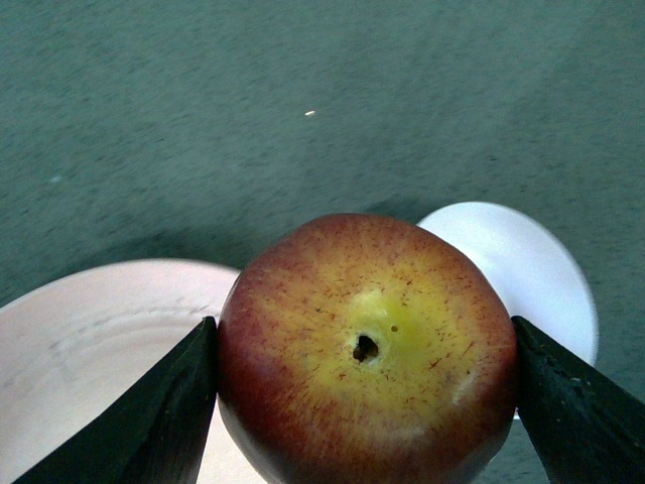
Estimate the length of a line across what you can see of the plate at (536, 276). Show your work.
Actual span ≈ 10.5 cm
Opposite edges: (458, 203), (598, 338)
Span in pixels = √((598 − 458)² + (338 − 203)²) = 194 px
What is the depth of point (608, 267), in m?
0.296
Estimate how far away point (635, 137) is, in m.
0.360
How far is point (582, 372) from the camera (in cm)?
7.9
